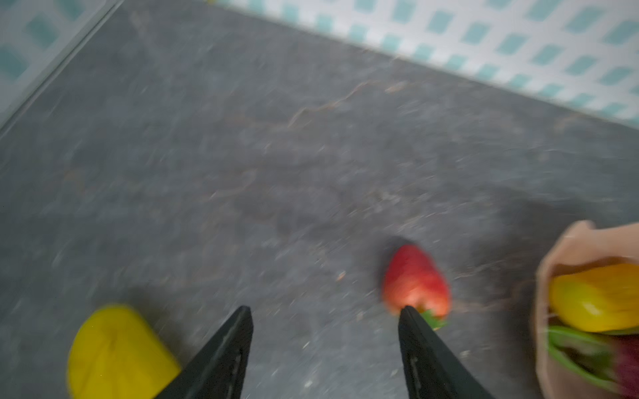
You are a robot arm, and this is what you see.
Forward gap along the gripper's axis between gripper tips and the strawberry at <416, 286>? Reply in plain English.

8.1 cm along the approach axis.

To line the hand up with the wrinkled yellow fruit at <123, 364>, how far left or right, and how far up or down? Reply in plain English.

Adjust 13.8 cm left and 8.2 cm down.

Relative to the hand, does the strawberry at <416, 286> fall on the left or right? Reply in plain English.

Right.

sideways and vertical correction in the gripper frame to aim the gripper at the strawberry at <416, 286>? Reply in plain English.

It's 8.5 cm right and 7.1 cm down.

